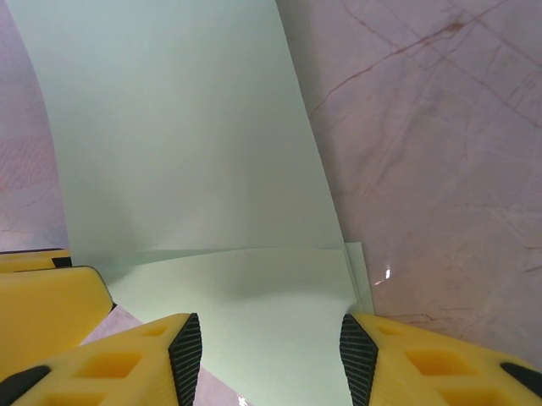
Weighing the spot at pixel 363,380 against the spot at pixel 87,112 for camera distance, the nearer is the spot at pixel 363,380.
Between the spot at pixel 392,303 and the spot at pixel 157,237, the greater distance from the camera belongs to the spot at pixel 157,237.
Comparing the spot at pixel 516,101 and the spot at pixel 273,238, the more distant object is the spot at pixel 273,238.
In this image, the depth of the spot at pixel 294,227 is roughly 3.5 inches.
